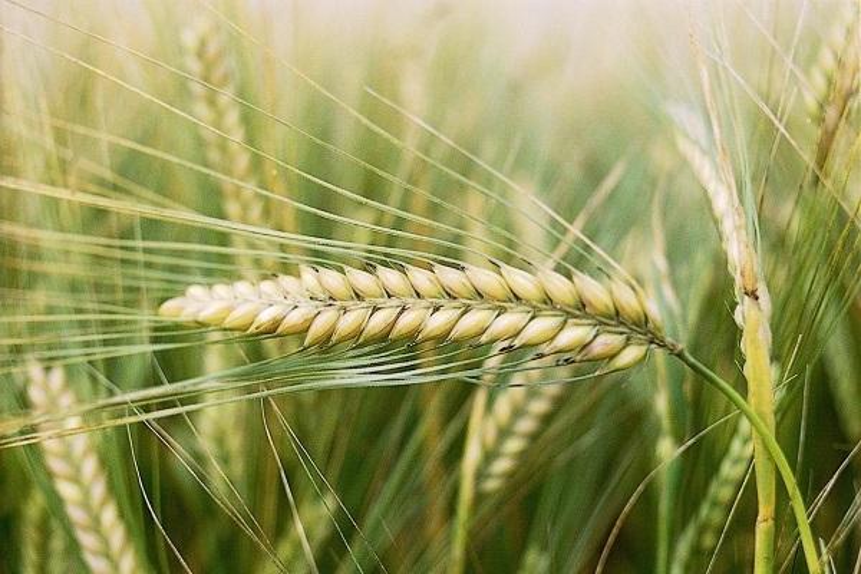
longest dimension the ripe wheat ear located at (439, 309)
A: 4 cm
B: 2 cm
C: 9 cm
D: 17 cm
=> C
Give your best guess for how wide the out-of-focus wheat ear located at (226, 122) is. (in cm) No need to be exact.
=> 1 cm
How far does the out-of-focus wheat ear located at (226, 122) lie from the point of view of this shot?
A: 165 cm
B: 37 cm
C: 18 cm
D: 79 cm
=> B
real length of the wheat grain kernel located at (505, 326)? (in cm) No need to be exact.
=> 1 cm
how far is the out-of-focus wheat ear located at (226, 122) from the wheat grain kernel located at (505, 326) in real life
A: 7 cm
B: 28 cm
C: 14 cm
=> C
